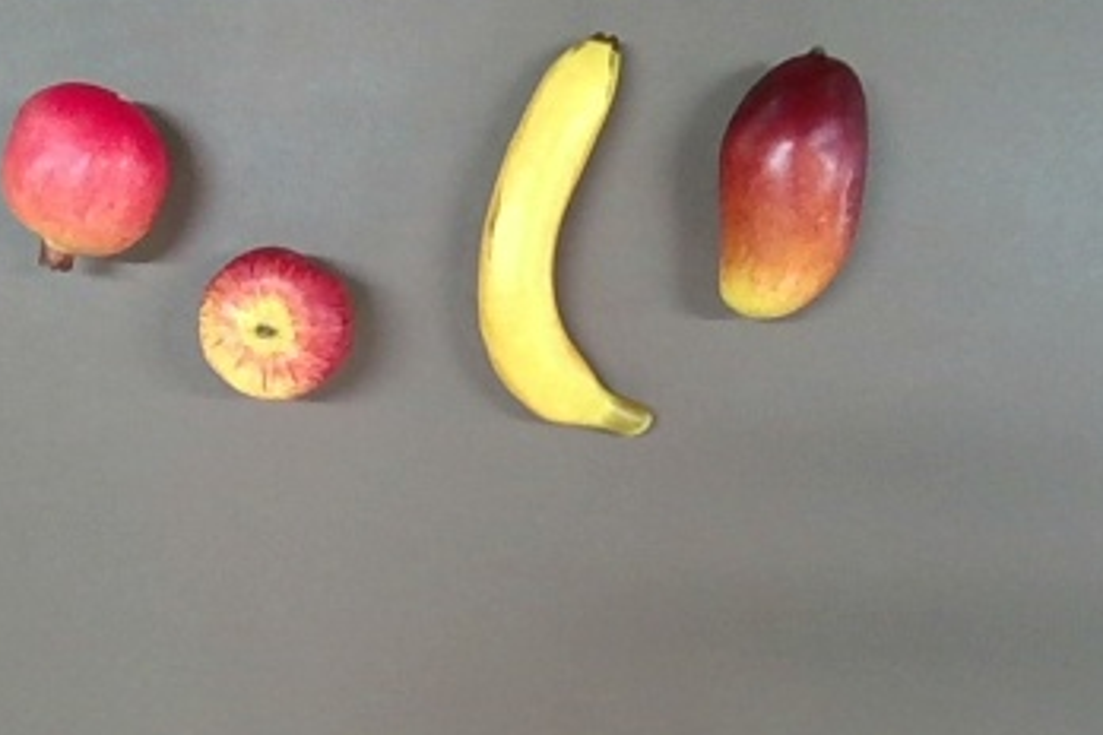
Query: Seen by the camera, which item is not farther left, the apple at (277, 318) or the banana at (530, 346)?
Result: the banana
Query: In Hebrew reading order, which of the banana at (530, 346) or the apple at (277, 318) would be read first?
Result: the banana
